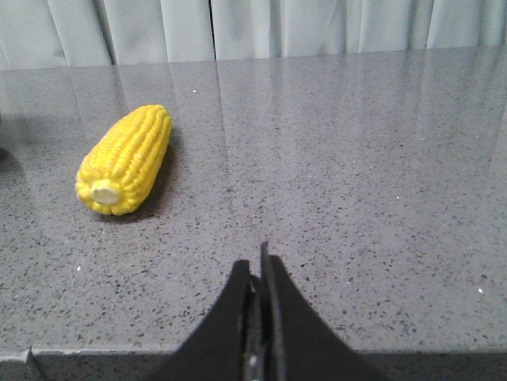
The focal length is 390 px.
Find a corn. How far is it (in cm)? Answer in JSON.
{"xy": [115, 178], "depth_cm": 26.3}
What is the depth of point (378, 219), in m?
0.266
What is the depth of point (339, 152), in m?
0.360
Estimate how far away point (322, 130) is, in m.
0.411
